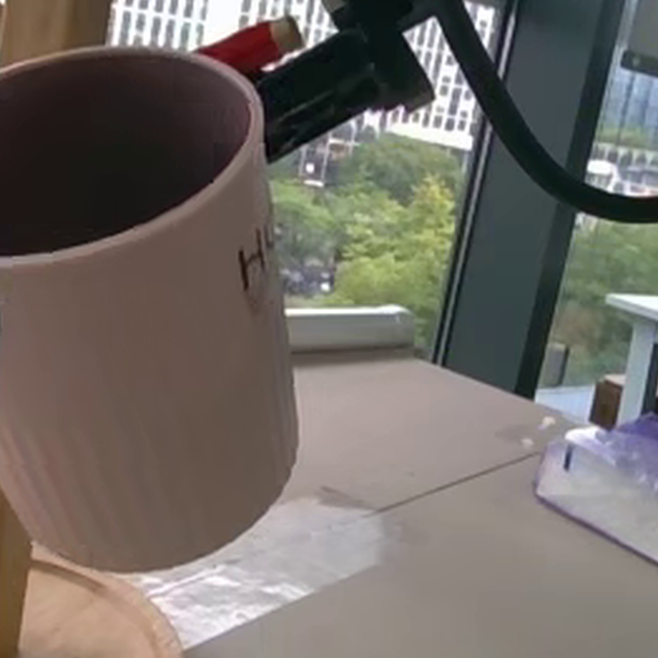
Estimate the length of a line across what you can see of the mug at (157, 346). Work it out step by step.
True span ≈ 10.4 cm
Edge pixels: (12, 69), (251, 523)
Span in pixels = √((251 - 12)² + (523 - 69)²) = 513 px
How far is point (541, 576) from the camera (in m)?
0.418
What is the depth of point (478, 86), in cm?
19.9
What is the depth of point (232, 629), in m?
0.335
